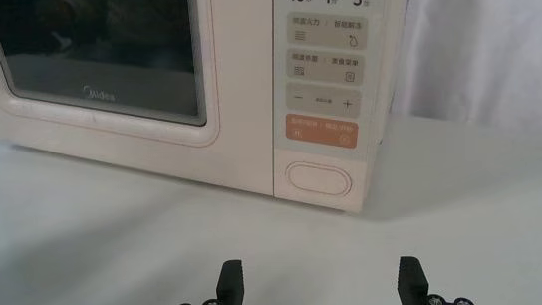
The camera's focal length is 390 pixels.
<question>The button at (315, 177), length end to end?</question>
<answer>0.056 metres</answer>
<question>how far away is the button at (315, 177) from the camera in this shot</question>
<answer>0.340 metres</answer>
